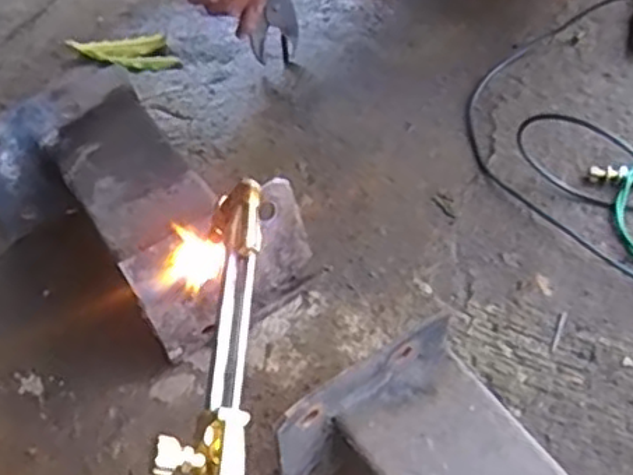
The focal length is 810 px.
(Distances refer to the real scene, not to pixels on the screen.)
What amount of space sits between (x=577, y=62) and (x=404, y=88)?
0.180 metres

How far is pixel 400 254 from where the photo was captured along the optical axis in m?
0.726

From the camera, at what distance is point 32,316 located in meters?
0.726

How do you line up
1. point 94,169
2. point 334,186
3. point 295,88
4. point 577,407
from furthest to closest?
point 295,88
point 334,186
point 94,169
point 577,407

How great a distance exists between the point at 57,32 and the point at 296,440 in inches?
26.32

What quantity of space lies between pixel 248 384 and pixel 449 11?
50.2cm

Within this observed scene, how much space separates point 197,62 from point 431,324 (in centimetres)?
50.6

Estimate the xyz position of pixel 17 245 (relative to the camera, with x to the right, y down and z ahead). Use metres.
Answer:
(-0.290, 0.007, 0.779)

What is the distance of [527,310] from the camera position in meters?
0.677

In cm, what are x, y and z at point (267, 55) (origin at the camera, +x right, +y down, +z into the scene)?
(-5.4, -20.3, 89.7)

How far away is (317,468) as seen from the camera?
571 mm

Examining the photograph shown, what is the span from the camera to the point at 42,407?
0.668 m

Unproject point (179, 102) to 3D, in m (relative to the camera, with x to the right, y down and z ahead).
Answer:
(-0.150, -0.147, 0.880)

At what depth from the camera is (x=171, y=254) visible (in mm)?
609

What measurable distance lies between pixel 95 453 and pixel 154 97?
0.406 metres

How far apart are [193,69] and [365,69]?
7.64 inches

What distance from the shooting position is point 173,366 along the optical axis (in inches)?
26.89

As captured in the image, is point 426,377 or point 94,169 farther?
point 94,169

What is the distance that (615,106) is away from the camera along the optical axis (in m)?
0.794

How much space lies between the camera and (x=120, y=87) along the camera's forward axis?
75.0 centimetres

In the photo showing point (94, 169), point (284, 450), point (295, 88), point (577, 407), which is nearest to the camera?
point (284, 450)

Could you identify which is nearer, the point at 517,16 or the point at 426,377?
the point at 426,377

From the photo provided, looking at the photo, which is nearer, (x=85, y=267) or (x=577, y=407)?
(x=577, y=407)
